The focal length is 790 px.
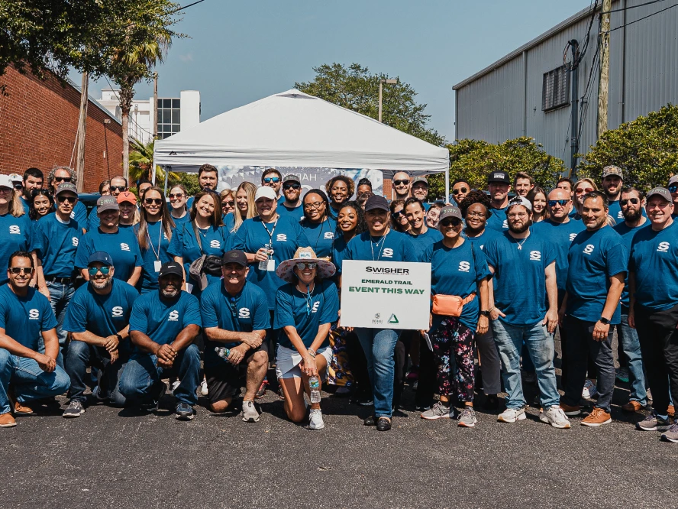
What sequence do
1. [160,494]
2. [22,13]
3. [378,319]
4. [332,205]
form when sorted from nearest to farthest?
1. [160,494]
2. [378,319]
3. [332,205]
4. [22,13]

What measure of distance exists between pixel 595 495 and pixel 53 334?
4.18m

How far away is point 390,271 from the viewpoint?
20.5 ft

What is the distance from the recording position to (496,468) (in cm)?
518

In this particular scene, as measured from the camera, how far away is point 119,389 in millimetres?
6359

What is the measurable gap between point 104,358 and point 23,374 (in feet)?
2.34

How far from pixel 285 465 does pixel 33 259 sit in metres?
3.35

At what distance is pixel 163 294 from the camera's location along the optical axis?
639 centimetres

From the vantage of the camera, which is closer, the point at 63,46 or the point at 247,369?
the point at 247,369

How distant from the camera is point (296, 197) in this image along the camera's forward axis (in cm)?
763

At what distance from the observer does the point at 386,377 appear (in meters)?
6.18

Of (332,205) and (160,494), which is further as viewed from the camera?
(332,205)

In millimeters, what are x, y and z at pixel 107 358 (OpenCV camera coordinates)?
(-1954, 874, 6510)

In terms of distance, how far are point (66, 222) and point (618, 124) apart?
18594 millimetres

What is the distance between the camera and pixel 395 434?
19.5 ft

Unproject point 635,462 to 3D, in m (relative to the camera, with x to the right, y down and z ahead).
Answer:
(1.95, 1.37, 5.41)

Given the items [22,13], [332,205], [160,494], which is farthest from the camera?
[22,13]

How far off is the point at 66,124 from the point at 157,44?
16.5ft

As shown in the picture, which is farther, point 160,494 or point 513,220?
point 513,220

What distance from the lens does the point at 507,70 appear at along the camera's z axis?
101 ft

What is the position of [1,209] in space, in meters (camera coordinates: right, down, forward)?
(-3.04, -0.40, 6.87)

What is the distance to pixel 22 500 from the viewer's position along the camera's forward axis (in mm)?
4272

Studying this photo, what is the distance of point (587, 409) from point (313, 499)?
3.20 meters
